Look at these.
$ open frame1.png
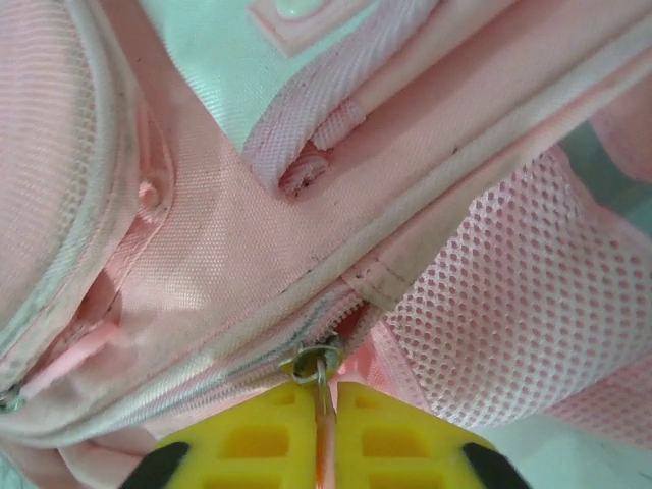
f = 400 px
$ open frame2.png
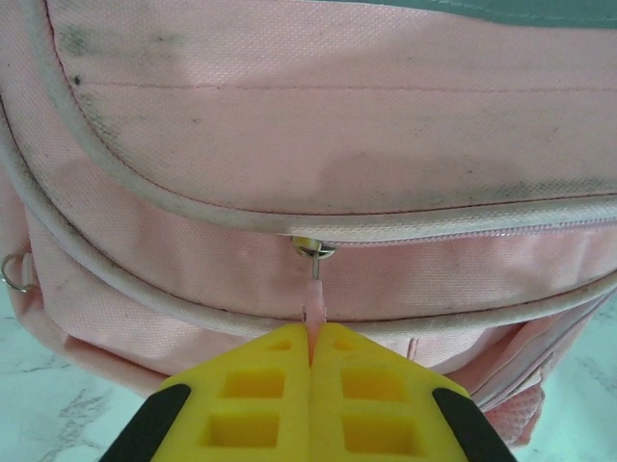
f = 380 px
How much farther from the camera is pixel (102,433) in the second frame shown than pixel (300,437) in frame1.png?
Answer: 10.4 cm
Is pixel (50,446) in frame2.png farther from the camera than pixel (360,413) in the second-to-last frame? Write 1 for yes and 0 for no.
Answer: 1
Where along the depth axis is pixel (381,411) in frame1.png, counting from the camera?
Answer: 7.5 cm
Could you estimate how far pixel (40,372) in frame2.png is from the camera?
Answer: 16.5 cm
